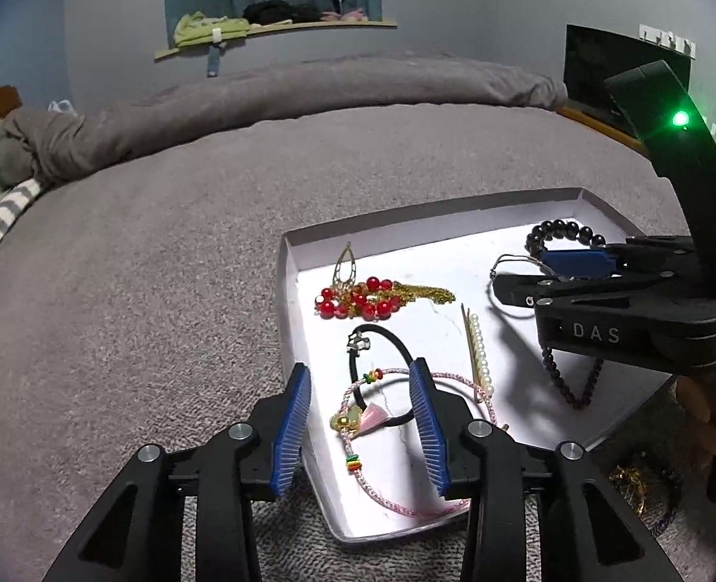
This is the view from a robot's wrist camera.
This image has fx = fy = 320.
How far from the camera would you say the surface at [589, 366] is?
5.9 inches
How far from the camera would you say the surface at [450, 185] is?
12.6 inches
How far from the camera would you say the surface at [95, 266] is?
10.0 inches
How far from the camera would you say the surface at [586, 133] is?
22.6 inches
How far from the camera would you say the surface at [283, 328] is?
6.1 inches
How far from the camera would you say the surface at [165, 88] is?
56.0 inches
